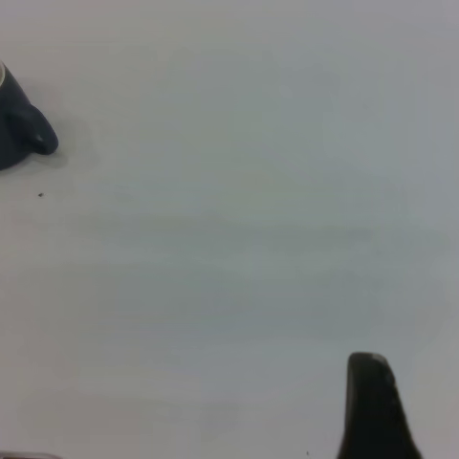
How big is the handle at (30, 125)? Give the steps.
Real size ≈ 5.7 cm
Endpoints: (14, 108), (53, 151)
Apparent size = √((53 - 14)² + (151 - 108)²) = 58 px
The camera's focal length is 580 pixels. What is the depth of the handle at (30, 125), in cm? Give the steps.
Depth = focal length · real size / apparent size = 580 · 5.7 / 58 = 57.0 cm
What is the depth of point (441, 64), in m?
0.660
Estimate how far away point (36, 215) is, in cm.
56.1
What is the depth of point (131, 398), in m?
0.467
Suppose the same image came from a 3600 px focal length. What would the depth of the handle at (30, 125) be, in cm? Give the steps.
Depth = focal length · real size / apparent size = 3600 · 5.7 / 58 = 353.8 cm
